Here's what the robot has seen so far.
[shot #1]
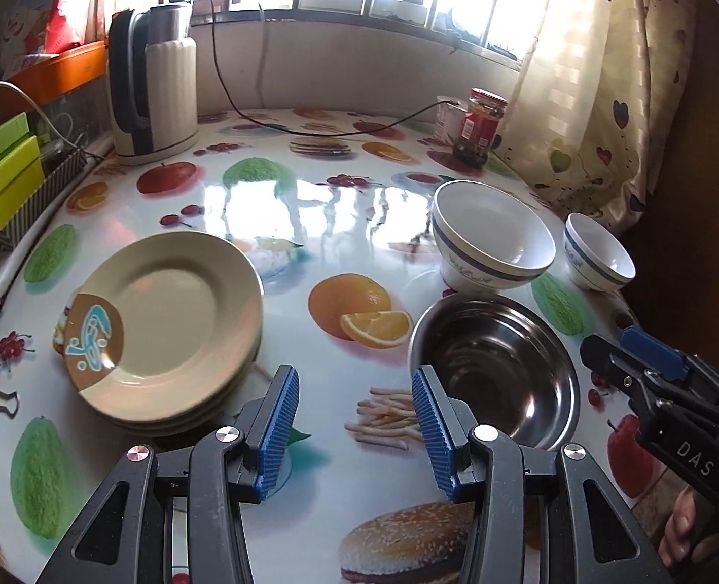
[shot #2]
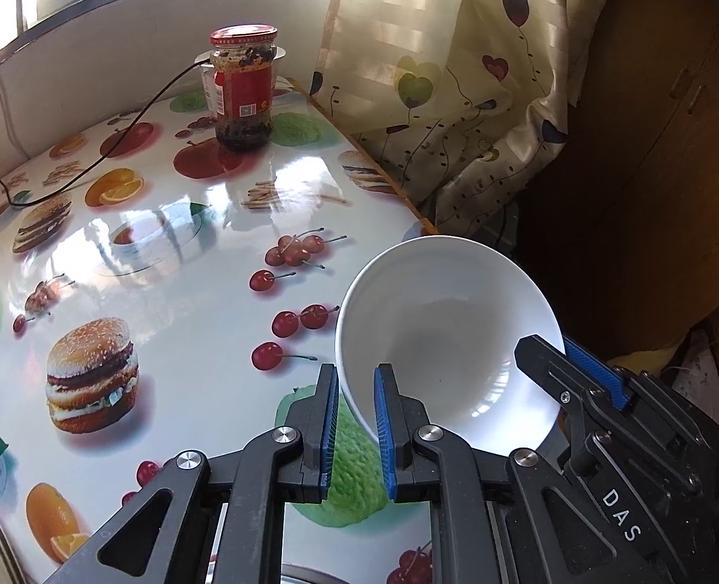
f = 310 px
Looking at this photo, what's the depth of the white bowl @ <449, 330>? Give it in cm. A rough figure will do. 16 centimeters
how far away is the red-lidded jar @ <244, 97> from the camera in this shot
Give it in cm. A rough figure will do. 24 centimeters
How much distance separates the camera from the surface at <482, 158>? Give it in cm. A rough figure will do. 41 centimeters
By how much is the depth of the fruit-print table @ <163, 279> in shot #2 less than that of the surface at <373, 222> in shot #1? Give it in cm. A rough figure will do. 11 centimeters
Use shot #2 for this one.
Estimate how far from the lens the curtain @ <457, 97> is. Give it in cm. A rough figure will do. 37 centimeters
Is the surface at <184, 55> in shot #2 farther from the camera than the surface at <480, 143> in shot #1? no
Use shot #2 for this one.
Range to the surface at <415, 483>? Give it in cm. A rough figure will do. 6 centimeters
